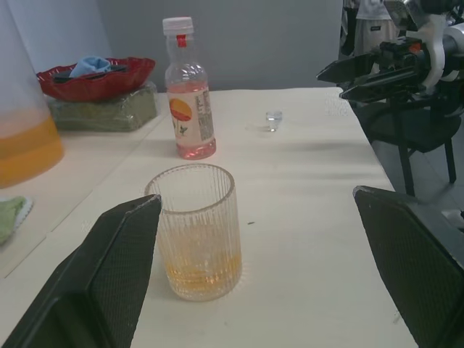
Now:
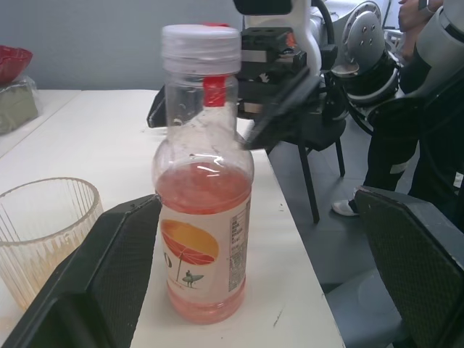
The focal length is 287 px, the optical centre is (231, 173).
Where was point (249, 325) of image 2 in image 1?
[370, 319]
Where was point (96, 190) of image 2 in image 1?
[231, 176]
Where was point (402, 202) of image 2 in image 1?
on the gripper
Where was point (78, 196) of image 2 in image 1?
[215, 181]
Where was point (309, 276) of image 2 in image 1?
hidden
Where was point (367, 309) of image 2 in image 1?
out of view
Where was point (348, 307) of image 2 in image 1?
out of view
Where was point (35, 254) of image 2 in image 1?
[189, 224]
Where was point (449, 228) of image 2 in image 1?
on the gripper
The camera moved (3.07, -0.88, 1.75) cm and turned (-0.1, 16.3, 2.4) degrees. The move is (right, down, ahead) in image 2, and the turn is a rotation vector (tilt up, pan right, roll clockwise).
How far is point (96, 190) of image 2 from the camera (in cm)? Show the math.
Same point in image 1: (231, 176)
Lens distortion: small
Corrected for the turn = (231, 176) rotated by (0.1, -16.3, -2.4) degrees = (147, 177)
Parallax in x = 147 - 96 = 51 px
Pixels from centre = 147 - 231 = -84 px
Depth = (focal length * move right - pixels from centre * move ahead) / parallax = (287 * 3.07 - (-84) * 1.75) / 51 = (881.09 - (-147)) / 51 = 1028.09 / 51 = 20.2 cm
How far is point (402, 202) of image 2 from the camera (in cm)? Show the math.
Same point in image 1: it moves with the camera, so can't triangulate
Estimated depth ≈ 7.6 cm
